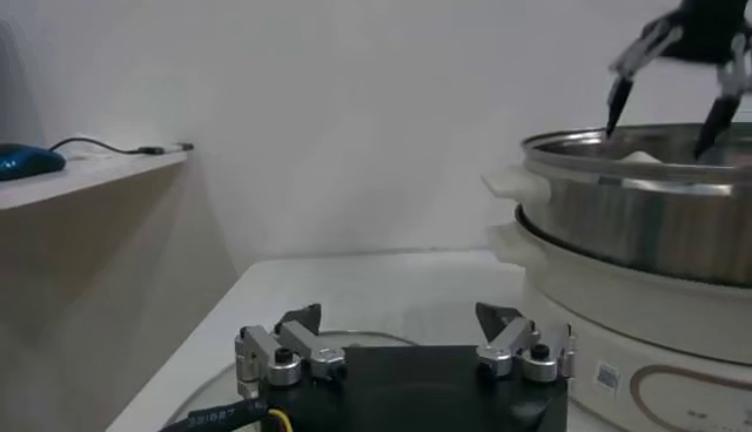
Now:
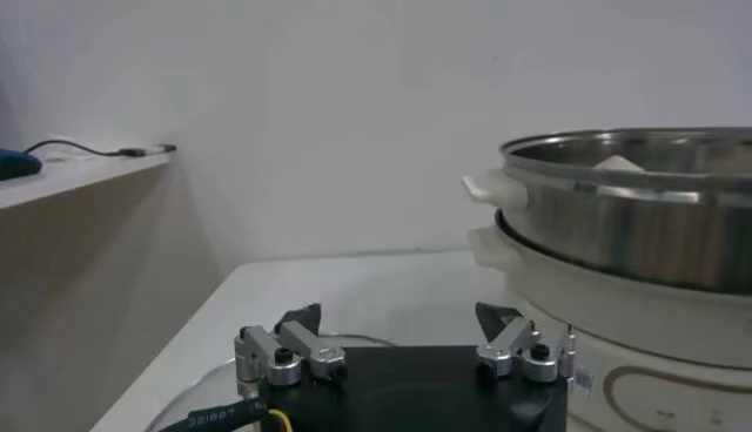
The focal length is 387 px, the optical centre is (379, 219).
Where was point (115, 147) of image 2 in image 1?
[135, 145]
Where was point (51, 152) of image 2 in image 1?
[74, 149]
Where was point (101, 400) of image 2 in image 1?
[118, 396]
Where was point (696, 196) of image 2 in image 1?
[727, 189]
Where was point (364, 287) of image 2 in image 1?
[379, 285]
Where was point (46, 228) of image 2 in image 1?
[66, 225]
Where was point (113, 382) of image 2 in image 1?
[129, 378]
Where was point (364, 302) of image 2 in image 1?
[380, 300]
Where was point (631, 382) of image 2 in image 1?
[659, 381]
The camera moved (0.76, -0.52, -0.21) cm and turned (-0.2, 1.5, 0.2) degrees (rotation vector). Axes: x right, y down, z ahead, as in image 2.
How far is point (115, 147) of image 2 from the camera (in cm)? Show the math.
Match in image 1: (135, 145)
Lens distortion: small
Without the rotation = (135, 145) rotated by (0.2, -1.5, -0.2) degrees = (120, 143)
Shift in x = 120 - 115 = 5 px, too small to triangulate
Depth ~ 66.0 cm
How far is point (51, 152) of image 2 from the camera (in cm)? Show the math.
Match in image 1: (74, 149)
Lens distortion: small
Without the rotation = (74, 149) rotated by (0.2, -1.5, -0.2) degrees = (57, 147)
Shift in x = 57 - 51 = 6 px, too small to triangulate
Depth ~ 63.6 cm
